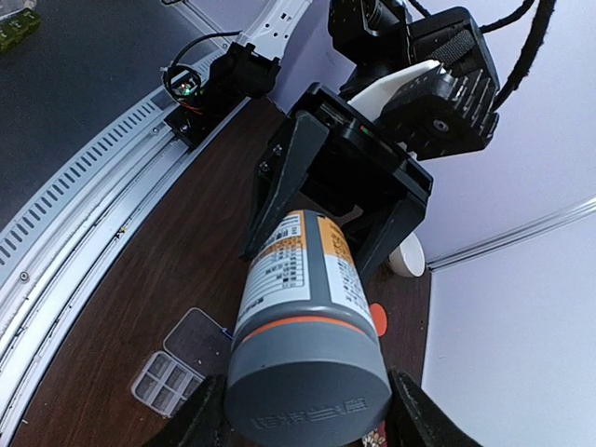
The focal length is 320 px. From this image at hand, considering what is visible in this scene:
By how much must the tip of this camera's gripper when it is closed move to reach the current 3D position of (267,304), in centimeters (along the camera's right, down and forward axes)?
(-1.2, -2.9, 0.3)

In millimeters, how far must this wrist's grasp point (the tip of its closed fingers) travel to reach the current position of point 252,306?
33

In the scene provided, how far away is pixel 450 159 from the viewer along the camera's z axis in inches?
26.98

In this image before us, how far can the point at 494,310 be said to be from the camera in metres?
0.689

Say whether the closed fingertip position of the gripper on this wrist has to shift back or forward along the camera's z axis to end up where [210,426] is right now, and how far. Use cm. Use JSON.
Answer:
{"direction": "back", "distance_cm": 2.7}

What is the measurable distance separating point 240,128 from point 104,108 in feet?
0.819

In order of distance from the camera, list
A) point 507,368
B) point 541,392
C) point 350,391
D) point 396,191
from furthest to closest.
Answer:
point 507,368 > point 541,392 > point 396,191 > point 350,391

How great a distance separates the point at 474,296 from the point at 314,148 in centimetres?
80.1

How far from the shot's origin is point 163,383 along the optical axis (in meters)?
0.308

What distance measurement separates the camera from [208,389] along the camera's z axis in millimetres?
77

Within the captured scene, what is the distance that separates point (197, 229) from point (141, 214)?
8.4 centimetres

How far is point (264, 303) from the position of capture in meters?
0.097

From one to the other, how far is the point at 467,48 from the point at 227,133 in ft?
1.419

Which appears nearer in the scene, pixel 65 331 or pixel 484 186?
pixel 65 331

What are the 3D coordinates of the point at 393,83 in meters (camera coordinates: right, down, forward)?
(0.047, -0.071, 0.148)

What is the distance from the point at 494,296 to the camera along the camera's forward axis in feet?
2.344

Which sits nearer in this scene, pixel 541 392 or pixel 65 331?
pixel 65 331

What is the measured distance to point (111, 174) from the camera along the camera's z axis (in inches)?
13.97

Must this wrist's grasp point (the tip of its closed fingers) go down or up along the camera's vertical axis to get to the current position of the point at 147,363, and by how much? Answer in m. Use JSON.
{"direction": "down", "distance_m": 0.108}

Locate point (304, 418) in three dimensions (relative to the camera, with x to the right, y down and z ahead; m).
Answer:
(0.001, 0.057, 0.079)

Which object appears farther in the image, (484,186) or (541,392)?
(484,186)

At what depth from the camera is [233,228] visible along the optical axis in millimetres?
467

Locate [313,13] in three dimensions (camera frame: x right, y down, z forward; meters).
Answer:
(0.021, -0.399, 0.518)

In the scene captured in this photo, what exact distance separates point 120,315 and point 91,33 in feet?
1.461

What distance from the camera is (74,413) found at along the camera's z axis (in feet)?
0.751

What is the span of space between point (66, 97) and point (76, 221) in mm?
184

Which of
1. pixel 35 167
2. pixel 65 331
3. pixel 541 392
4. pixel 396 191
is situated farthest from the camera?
pixel 541 392
